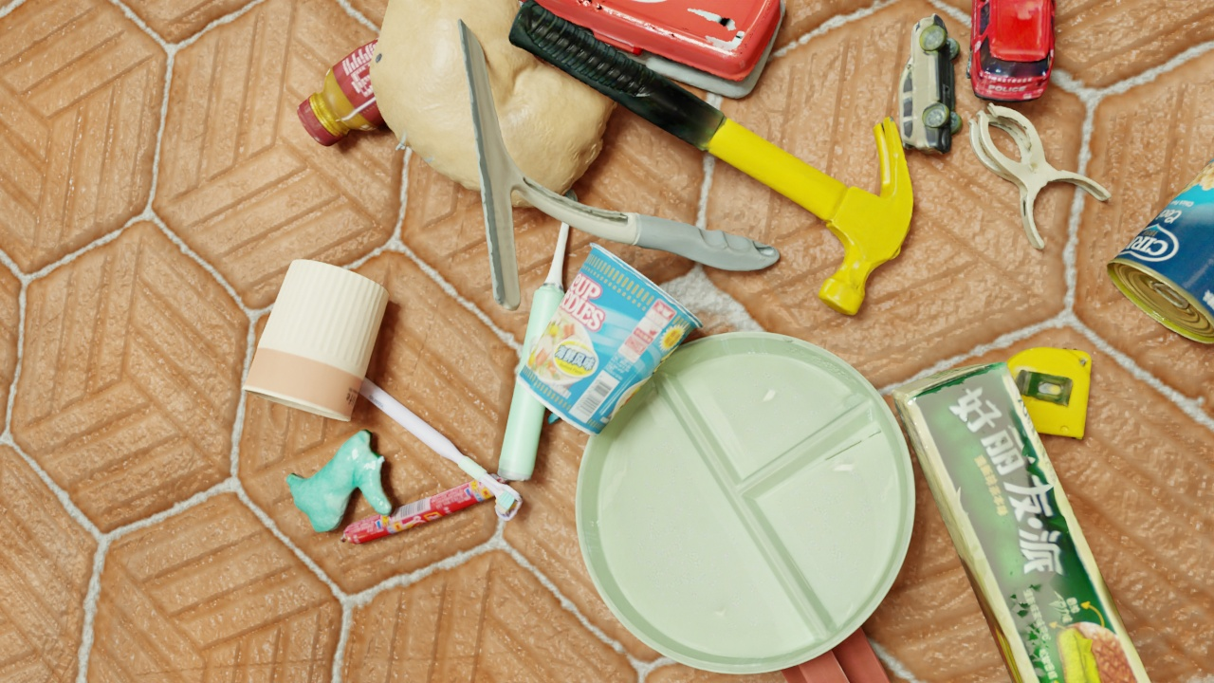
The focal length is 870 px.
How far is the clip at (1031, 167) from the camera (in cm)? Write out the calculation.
Opposite edges: (969, 121), (1109, 198)
Actual size parallel to the image plane ≈ 10.5 cm
Size in the image = √((1109 - 969)² + (198 - 121)²) = 160 px
Depth = focal length × actual size / size in the image = 870 × 10.5 / 160 = 57.1 cm
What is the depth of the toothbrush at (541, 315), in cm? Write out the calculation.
Opposite edges: (565, 223), (513, 480)
Actual size parallel to the image plane ≈ 19.8 cm
Size in the image = √((565 - 513)² + (480 - 223)²) = 262 px
Depth = focal length × actual size / size in the image = 870 × 19.8 / 262 = 65.7 cm
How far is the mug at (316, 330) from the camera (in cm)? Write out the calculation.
Opposite edges: (341, 267), (293, 407)
Actual size parallel to the image plane ≈ 11.6 cm
Size in the image = √((341 - 293)² + (407 - 267)²) = 148 px
Depth = focal length × actual size / size in the image = 870 × 11.6 / 148 = 68.2 cm
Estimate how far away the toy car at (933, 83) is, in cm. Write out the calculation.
Opposite edges: (926, 17), (930, 151)
Actual size parallel to the image plane ≈ 9.1 cm
Size in the image = √((930 - 926)² + (151 - 17)²) = 134 px
Depth = focal length × actual size / size in the image = 870 × 9.1 / 134 = 59.1 cm
